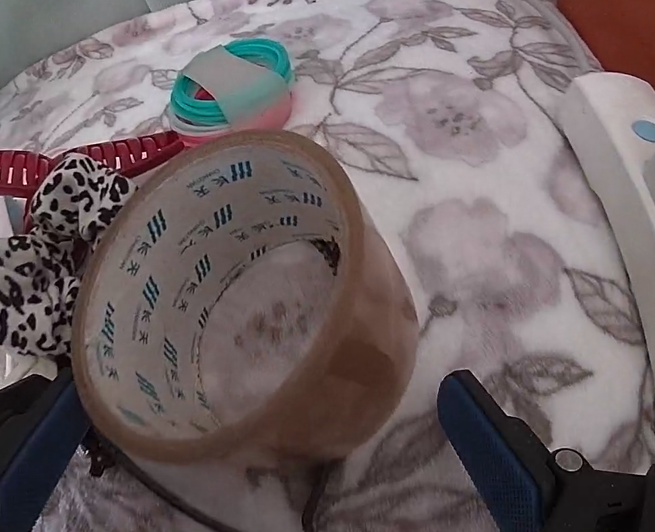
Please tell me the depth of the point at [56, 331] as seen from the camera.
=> 12.0 cm
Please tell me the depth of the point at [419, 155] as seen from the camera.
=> 17.0 cm
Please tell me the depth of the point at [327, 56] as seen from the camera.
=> 21.7 cm
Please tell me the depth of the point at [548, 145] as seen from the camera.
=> 16.2 cm
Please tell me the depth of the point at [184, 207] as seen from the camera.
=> 12.0 cm
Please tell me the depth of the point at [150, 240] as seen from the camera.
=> 11.8 cm
